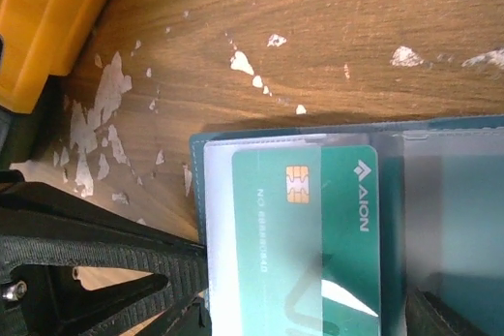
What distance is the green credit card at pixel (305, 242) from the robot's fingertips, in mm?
22 mm.
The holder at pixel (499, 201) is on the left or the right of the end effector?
Right.
